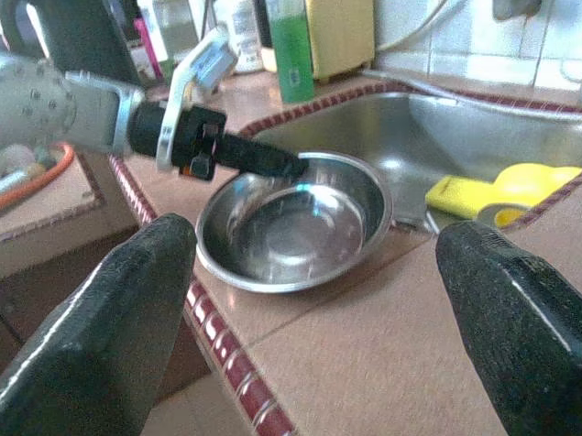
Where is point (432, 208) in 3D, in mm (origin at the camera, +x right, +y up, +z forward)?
(216, 15, 562)

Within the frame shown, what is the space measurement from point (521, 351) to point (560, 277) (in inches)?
0.59

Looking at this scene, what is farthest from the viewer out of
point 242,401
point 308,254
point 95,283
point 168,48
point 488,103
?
point 168,48

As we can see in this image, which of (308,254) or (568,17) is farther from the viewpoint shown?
(568,17)

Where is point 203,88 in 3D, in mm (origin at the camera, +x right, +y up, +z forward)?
(-68, 101, 286)

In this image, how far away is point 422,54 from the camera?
0.651 m

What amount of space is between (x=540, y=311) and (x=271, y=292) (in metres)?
0.190

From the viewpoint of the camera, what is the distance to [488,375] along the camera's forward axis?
0.075 m

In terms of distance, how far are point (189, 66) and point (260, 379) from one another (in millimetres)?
224

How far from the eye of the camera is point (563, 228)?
260mm

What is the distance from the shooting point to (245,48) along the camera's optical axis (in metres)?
0.855

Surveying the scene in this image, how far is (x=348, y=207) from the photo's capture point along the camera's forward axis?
12.18 inches

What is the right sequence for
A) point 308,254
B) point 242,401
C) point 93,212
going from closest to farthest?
1. point 242,401
2. point 308,254
3. point 93,212

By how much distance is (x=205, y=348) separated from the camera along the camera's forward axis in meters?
0.236

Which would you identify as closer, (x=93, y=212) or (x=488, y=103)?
(x=488, y=103)

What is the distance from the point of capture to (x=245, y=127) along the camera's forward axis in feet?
1.822

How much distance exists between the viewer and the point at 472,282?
7.9 cm

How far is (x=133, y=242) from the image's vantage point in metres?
0.076

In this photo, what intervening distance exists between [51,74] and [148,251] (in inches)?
9.96

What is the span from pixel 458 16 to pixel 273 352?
59.9 cm

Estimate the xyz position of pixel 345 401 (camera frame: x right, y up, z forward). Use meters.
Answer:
(0.027, -0.090, 0.180)

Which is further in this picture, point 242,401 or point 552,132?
point 552,132

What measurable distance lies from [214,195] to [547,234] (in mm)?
253
